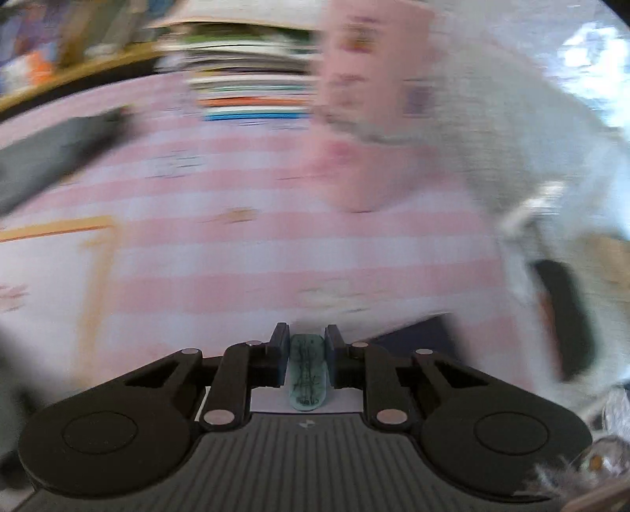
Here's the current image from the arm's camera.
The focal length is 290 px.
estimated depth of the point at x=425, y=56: 4.6 inches
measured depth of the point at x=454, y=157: 12.3 inches
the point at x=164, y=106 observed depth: 11.8 inches
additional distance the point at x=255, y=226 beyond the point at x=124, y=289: 1.7 inches
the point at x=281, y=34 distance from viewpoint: 9.1 inches
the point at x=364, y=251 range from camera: 8.3 inches
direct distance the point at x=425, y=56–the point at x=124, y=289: 9.0 inches
